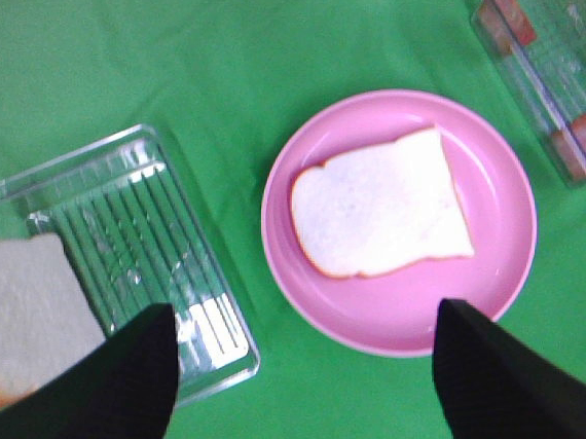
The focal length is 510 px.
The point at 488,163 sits 40.5 cm from the camera.
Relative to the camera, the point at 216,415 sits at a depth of 40.1 cm.
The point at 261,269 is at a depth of 40.9 cm.
